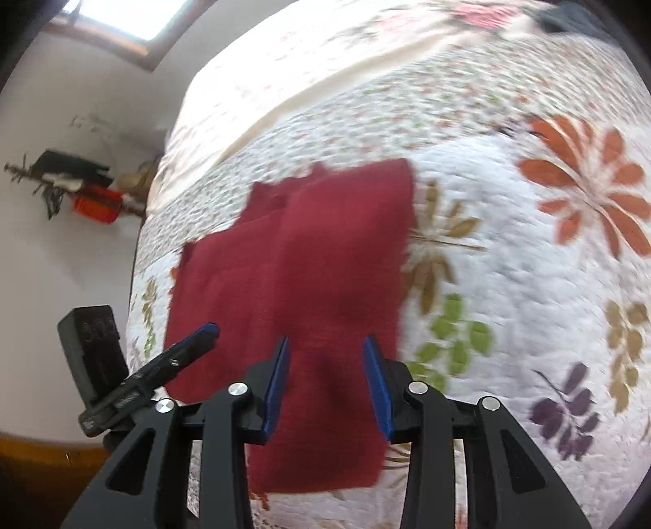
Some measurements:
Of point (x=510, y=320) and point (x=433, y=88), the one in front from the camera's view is point (x=510, y=320).
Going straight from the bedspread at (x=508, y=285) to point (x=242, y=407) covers 195 mm.
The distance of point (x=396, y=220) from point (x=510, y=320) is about 131 mm.
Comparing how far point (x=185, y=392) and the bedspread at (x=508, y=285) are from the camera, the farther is point (x=185, y=392).
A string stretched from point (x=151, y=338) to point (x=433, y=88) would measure 702 mm.
